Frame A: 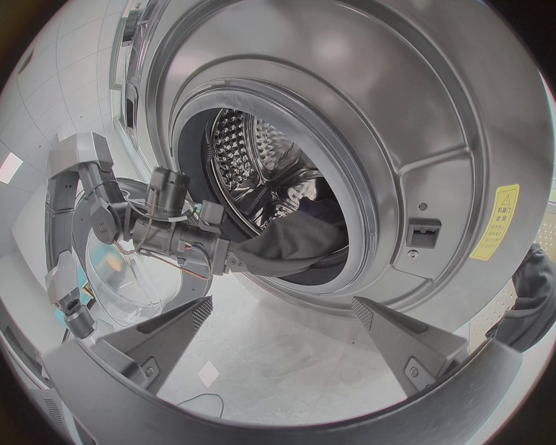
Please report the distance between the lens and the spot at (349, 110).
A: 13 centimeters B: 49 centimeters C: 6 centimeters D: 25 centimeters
C
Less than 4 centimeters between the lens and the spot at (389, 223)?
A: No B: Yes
A
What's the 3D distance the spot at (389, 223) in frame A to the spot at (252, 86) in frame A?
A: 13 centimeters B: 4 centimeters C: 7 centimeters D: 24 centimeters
A
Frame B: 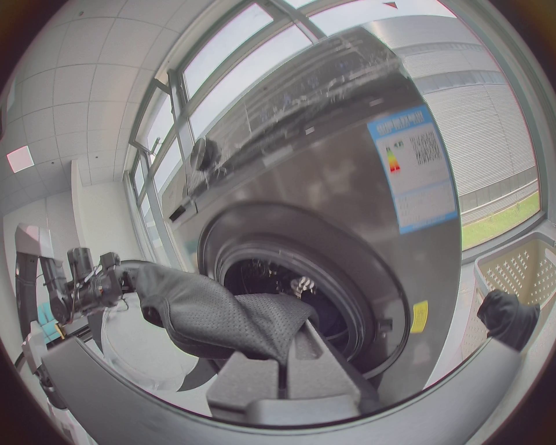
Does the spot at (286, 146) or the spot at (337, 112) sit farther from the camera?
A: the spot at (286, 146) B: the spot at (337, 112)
A
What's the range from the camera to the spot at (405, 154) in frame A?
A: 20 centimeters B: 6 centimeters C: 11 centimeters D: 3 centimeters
B
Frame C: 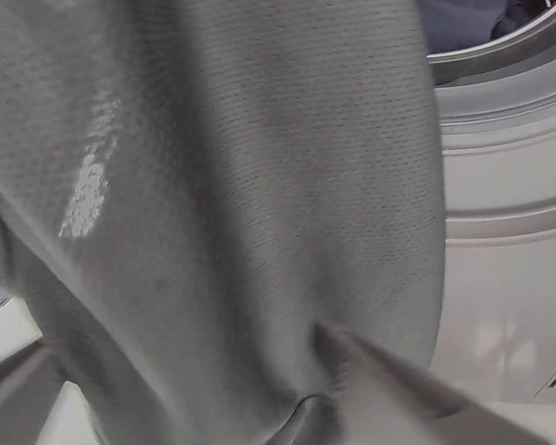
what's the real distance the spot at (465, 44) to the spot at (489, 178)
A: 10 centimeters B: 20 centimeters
A
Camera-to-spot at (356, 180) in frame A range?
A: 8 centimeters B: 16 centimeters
A
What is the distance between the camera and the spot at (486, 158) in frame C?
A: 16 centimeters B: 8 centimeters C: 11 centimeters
A
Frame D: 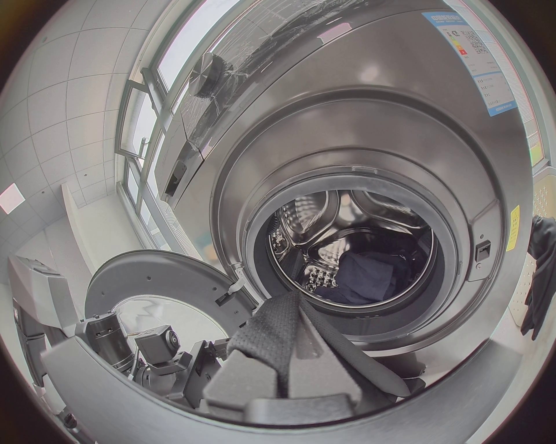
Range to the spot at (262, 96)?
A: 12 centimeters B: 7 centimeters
A
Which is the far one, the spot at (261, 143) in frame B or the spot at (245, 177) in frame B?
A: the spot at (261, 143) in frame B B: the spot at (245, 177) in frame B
B
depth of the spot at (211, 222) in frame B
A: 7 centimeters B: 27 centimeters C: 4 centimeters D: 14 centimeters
B
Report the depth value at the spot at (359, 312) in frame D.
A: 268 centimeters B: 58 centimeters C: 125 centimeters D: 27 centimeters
D
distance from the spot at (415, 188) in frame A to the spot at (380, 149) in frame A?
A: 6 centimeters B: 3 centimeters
B
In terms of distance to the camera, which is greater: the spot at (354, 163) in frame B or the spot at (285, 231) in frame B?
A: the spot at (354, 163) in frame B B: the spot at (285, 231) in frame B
B
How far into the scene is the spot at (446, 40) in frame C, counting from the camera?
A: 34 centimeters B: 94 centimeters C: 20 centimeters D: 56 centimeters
C
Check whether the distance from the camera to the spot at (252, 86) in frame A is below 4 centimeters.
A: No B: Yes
A
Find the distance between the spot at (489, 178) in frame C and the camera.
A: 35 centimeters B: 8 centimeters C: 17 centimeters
C
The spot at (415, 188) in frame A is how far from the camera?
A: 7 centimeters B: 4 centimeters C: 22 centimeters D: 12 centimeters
A
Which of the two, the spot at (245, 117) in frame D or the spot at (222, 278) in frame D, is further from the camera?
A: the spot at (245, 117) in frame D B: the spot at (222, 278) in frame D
B
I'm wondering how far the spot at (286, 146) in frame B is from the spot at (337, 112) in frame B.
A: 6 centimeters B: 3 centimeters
A
